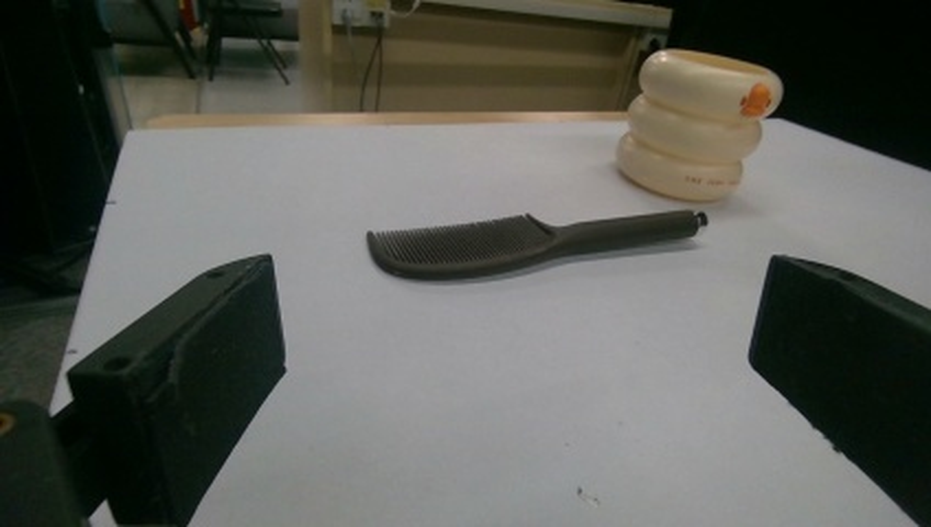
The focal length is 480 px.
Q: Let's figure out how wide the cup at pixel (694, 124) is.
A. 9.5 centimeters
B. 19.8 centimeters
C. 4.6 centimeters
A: A
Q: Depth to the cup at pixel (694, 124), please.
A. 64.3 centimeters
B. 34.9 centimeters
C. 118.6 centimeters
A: B
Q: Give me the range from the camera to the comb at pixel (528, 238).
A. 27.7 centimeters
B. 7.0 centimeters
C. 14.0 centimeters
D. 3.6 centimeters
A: A
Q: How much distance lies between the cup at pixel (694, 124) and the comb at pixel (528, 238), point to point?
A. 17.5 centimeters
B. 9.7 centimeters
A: A
